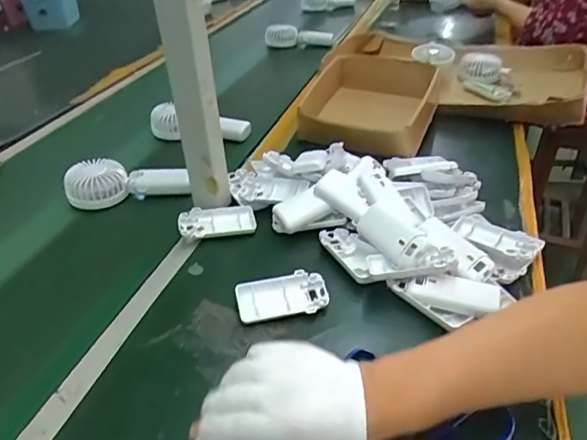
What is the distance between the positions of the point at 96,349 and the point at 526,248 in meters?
0.487

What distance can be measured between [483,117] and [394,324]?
53.0cm

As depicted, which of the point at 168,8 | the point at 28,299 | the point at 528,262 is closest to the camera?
the point at 168,8

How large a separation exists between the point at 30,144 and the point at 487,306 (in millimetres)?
749

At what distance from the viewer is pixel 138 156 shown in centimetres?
87.4

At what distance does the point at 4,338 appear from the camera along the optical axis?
689 millimetres

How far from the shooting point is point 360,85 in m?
0.917

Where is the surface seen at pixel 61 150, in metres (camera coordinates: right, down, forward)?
(-0.406, -0.122, 0.853)

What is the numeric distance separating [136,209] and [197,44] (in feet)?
0.973

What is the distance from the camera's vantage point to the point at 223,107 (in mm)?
2485

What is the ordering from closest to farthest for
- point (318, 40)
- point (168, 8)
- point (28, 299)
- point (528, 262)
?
point (168, 8)
point (528, 262)
point (28, 299)
point (318, 40)

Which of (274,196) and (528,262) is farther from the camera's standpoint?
(274,196)

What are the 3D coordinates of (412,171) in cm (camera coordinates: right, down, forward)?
(16.6, -6.7, 68.1)

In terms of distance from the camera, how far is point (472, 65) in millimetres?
1052

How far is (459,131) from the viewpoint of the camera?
89.5cm

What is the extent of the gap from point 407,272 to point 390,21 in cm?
126.3

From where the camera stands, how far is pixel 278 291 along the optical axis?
51.9 centimetres

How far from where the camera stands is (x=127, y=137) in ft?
2.847

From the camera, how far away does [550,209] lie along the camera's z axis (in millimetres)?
1692

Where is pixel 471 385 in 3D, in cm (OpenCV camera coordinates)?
(13.5, 12.6, 37.1)

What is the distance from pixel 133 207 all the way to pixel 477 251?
1.557ft

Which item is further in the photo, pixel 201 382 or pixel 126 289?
pixel 126 289

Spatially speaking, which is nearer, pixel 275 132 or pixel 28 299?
pixel 28 299
